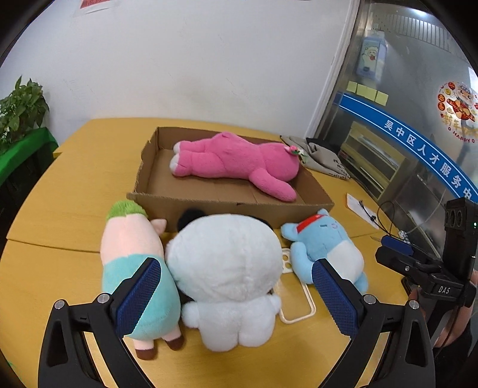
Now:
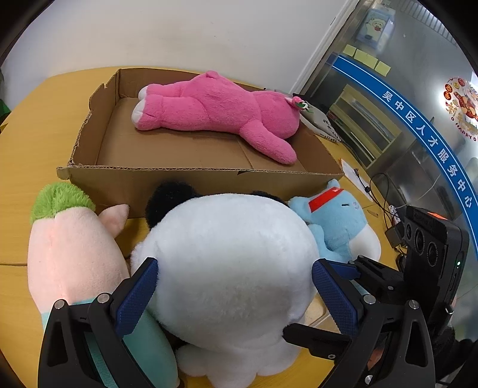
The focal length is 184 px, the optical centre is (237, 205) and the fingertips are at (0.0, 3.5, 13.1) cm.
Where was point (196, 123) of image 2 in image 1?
[216, 172]
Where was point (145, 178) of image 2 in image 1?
[179, 205]
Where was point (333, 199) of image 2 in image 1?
[314, 222]
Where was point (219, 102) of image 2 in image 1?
[231, 156]
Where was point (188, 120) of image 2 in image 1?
[210, 170]
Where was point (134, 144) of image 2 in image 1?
[172, 184]
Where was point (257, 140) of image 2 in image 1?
[261, 183]
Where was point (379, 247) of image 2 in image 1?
[360, 259]
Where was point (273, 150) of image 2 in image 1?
[275, 190]
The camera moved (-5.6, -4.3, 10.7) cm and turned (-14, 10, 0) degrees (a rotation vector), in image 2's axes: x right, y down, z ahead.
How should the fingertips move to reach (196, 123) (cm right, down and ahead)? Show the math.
Match in image 1: (216, 172)
Lens distortion: too large to triangulate
Depth ~ 30.1 cm
Right of the camera ~ -7.3 cm
Down from the camera ~ -14.7 cm
Offset = (right, down, depth) - fingertips = (-7.3, -14.7, 30.1) - (0.0, 3.5, 13.1) = (-7.3, -18.2, 17.0) cm
Is that point where the fingertips would close? no
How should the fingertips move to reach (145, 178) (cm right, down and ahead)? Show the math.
Match in image 1: (179, 205)
Lens distortion: too large to triangulate
Depth ~ 14.3 cm
Right of the camera ~ -7.9 cm
Down from the camera ~ -2.3 cm
Offset = (right, down, depth) - fingertips = (-7.9, -2.3, 14.3) - (0.0, 3.5, 13.1) = (-7.9, -5.8, 1.2) cm
Is that point where the fingertips would close? no
